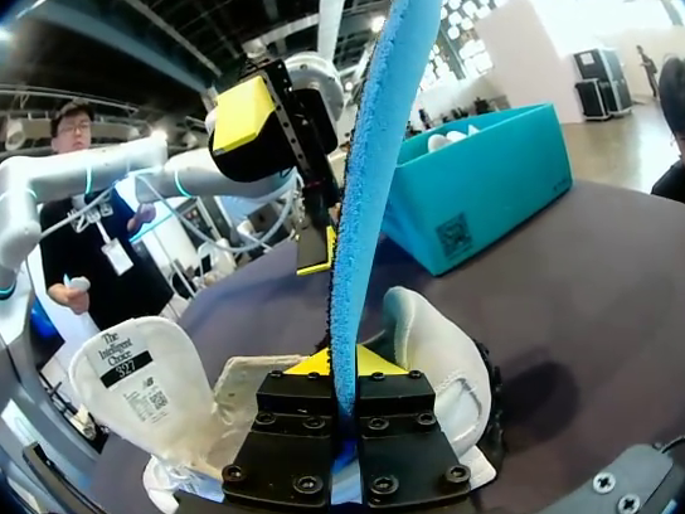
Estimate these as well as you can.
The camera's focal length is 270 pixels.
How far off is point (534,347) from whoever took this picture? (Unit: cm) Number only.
15.8

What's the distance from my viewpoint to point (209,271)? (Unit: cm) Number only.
339.0

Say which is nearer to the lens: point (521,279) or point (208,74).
point (521,279)

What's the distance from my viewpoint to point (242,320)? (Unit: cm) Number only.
47.5

